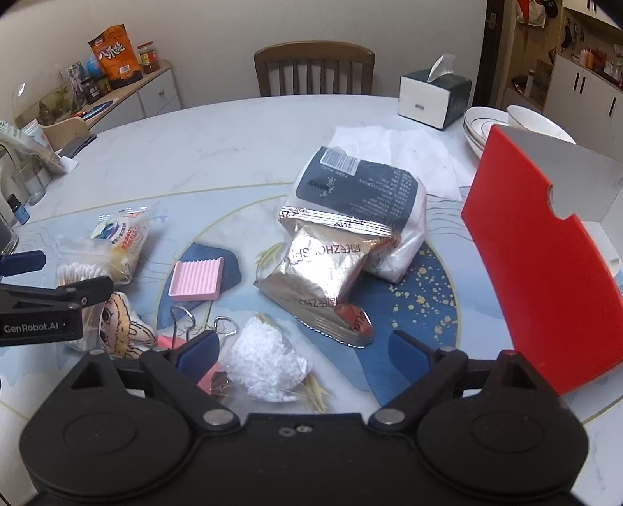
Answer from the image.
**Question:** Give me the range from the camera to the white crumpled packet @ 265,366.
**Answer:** 16.4 centimetres

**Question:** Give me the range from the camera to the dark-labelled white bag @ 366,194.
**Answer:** 21.3 centimetres

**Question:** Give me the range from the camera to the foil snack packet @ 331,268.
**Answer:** 18.6 centimetres

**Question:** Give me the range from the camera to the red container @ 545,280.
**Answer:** 14.5 centimetres

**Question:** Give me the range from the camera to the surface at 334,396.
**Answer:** 17.4 centimetres

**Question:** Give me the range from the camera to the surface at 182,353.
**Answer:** 9.5 centimetres

